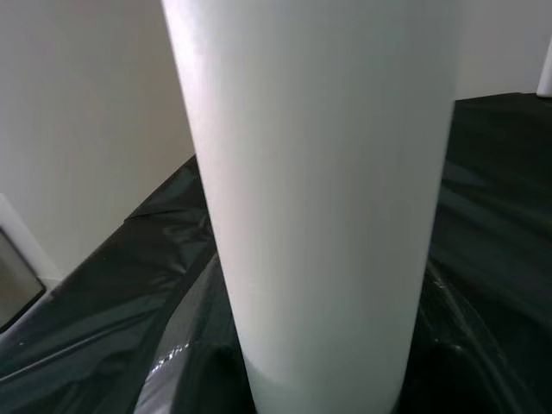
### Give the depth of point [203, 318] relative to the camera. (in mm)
It's 61 mm away.

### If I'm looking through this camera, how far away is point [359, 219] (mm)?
I'd estimate 54 mm.

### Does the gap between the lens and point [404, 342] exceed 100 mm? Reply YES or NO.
NO.

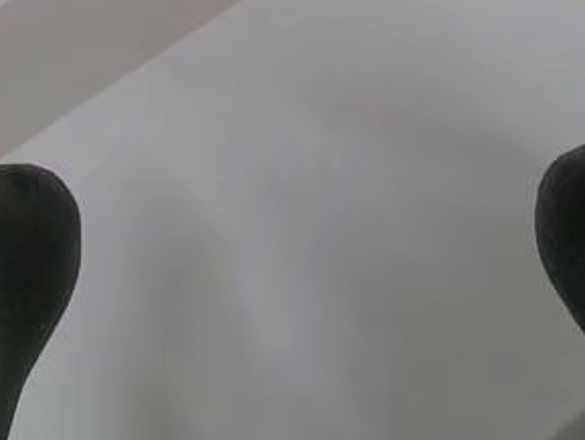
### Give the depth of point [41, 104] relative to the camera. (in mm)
It's 187 mm away.

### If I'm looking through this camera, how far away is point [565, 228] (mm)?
I'd estimate 99 mm.

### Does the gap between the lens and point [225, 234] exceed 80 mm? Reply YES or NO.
YES.

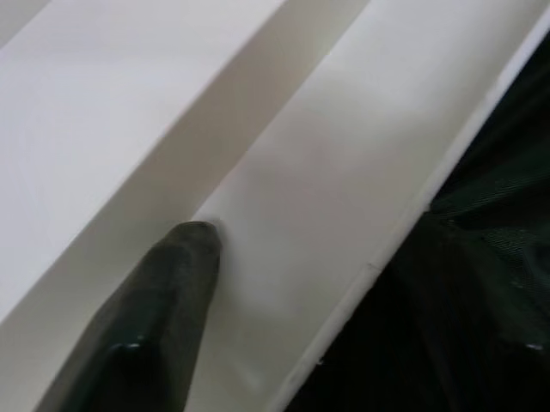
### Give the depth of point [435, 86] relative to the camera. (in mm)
It's 112 mm away.

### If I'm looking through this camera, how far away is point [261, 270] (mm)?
I'd estimate 101 mm.

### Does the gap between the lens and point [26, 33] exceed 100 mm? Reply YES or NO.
YES.

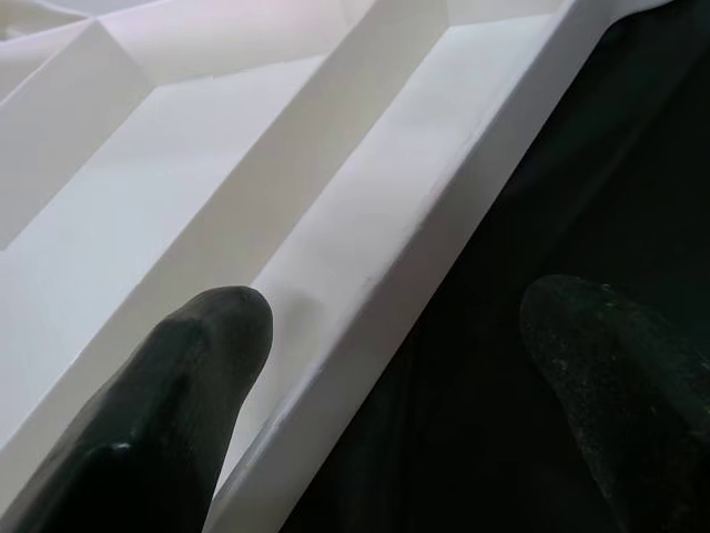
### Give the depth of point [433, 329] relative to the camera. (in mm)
It's 134 mm away.

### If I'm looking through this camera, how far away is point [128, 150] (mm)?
I'd estimate 237 mm.

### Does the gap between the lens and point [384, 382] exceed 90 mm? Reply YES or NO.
YES.

